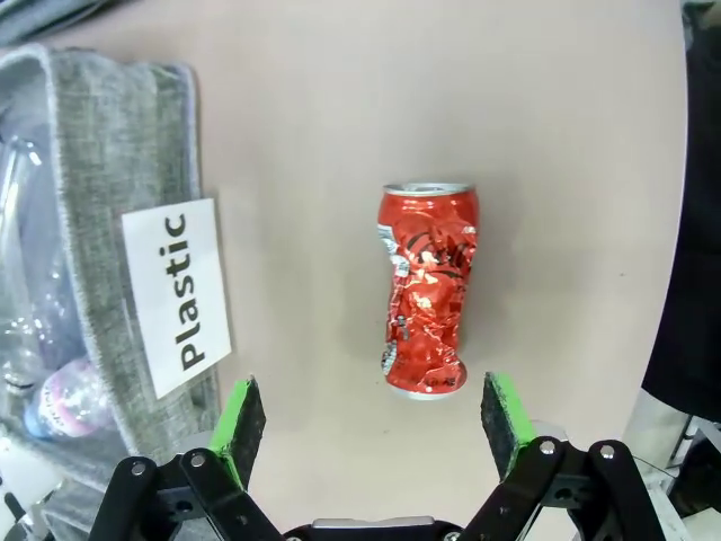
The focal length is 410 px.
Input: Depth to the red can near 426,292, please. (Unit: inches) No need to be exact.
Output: Around 9 in.
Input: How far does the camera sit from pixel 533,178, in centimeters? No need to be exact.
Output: Around 24 cm.
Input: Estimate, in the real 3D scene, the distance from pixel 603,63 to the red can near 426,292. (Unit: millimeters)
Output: Around 191 mm.
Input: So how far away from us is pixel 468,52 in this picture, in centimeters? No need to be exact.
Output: Around 22 cm.
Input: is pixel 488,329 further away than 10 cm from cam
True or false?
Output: True.
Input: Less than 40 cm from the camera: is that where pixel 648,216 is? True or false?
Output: True.
